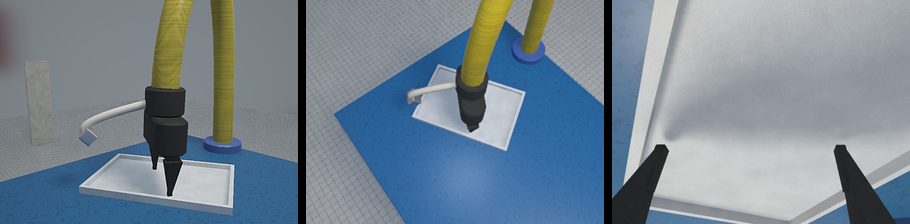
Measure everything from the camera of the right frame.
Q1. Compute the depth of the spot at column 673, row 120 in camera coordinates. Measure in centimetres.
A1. Its depth is about 12.6 centimetres.

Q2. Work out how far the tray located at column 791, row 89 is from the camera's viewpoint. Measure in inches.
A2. The camera is 4.3 inches from the tray located at column 791, row 89.

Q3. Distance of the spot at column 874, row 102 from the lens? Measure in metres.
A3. 0.114 metres from the camera.

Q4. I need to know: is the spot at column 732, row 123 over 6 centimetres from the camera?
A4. yep

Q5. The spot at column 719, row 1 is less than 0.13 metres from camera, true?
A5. yep

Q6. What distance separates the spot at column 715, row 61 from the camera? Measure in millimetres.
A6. Around 98 millimetres.

